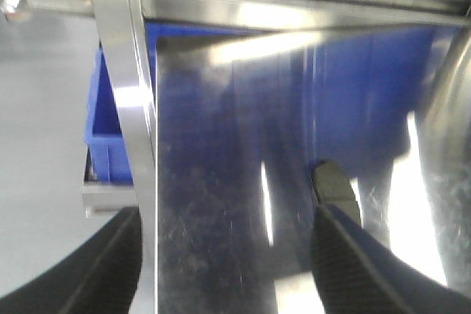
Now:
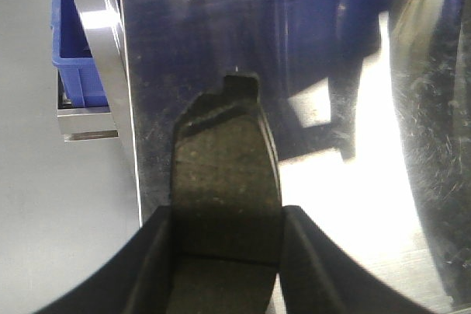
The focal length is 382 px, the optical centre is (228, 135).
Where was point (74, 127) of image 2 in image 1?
[96, 203]
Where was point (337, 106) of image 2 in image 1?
[371, 211]
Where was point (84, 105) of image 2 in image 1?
[109, 180]
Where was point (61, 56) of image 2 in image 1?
[93, 133]
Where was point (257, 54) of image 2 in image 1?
[286, 149]
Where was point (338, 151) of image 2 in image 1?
hidden
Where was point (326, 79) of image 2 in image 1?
[356, 180]
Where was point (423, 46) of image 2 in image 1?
[458, 148]
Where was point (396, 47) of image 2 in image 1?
[430, 148]
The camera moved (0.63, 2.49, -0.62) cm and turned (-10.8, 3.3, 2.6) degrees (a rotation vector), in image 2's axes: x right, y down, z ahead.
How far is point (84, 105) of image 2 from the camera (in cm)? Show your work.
Match in image 1: (109, 180)
Lens distortion: small
Corrected for the turn = (109, 180) rotated by (10.8, -3.3, -2.6) degrees = (86, 114)
Disparity in y = 114 - 105 = 9 px, too small to triangulate
Depth ≈ 100.3 cm
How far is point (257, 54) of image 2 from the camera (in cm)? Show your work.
Match in image 1: (286, 149)
Lens distortion: small
Corrected for the turn = (286, 149) rotated by (10.8, -3.3, -2.6) degrees = (263, 75)
Disparity in y = 75 - 54 = 21 px
Pixels from centre = 75 - 135 = -60 px
Depth = (focal length × move down - pixels from centre × move ahead) / disparity = (382 × 2.49 - (-60) × (-0.62)) / 21 = (951.18 - 37.2) / 21 = 913.98 / 21 = 43.5 cm
